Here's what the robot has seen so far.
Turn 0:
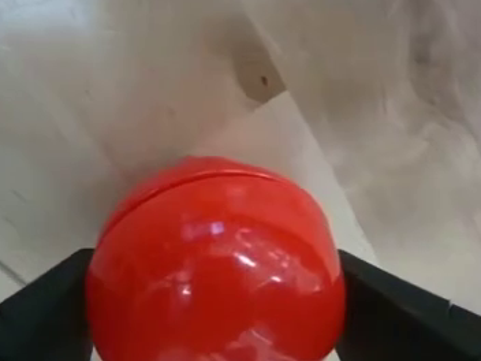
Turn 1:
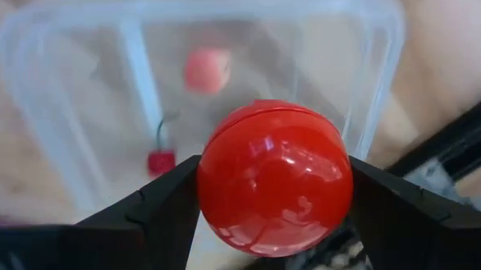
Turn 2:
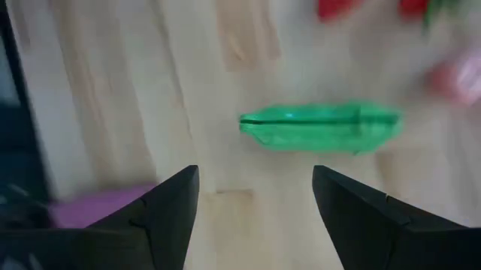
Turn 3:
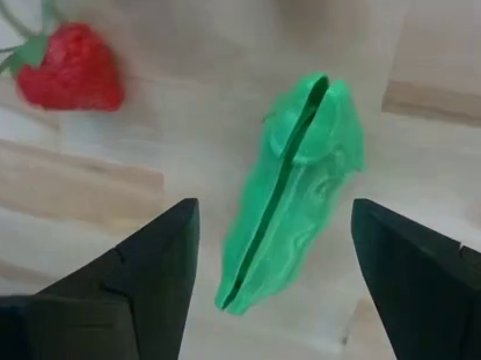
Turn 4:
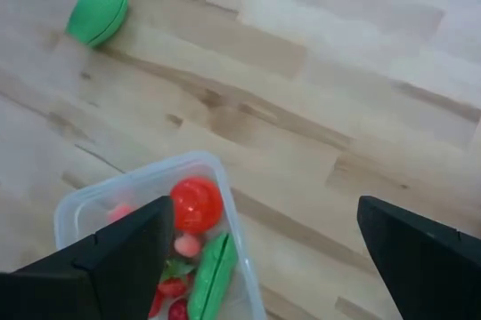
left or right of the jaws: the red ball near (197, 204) left
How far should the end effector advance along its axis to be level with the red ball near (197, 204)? 13.9 centimetres
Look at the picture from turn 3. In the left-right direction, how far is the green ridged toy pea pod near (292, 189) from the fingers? right: 0.2 centimetres
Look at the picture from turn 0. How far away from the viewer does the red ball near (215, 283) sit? 7.7 centimetres
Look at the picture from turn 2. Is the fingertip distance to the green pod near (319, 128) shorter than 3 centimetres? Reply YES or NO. NO
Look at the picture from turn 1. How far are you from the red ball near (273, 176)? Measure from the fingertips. 3.1 centimetres
